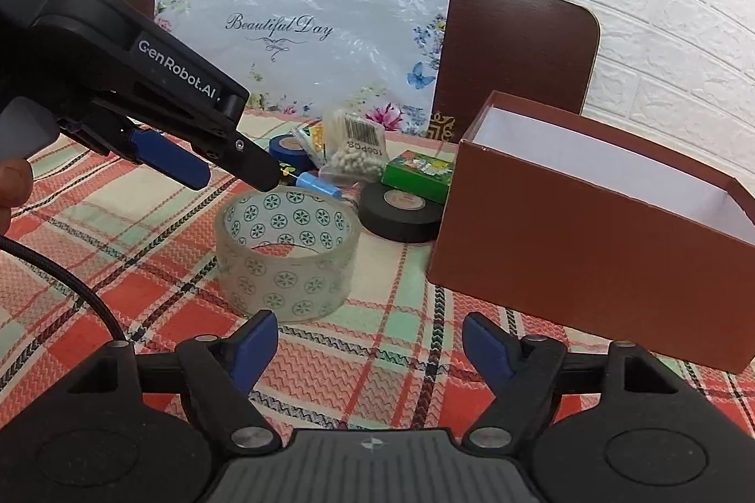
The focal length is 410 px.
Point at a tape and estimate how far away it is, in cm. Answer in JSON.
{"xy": [286, 241], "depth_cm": 26.6}
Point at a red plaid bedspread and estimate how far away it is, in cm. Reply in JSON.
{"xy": [383, 362], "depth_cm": 20.4}
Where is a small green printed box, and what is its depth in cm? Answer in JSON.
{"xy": [423, 175], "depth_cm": 34.6}
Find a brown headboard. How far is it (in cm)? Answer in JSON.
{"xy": [514, 39], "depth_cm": 46.9}
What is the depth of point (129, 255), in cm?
24.1
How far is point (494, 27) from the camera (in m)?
0.47
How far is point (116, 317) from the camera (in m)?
0.19
